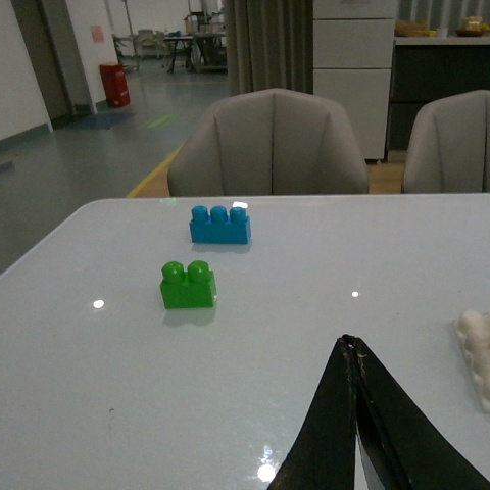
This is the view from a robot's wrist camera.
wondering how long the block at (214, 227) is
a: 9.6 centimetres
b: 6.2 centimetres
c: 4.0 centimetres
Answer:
a
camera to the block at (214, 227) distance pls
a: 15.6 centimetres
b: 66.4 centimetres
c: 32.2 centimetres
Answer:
b
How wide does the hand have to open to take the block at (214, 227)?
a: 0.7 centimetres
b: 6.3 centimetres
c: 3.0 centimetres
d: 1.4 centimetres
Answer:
b
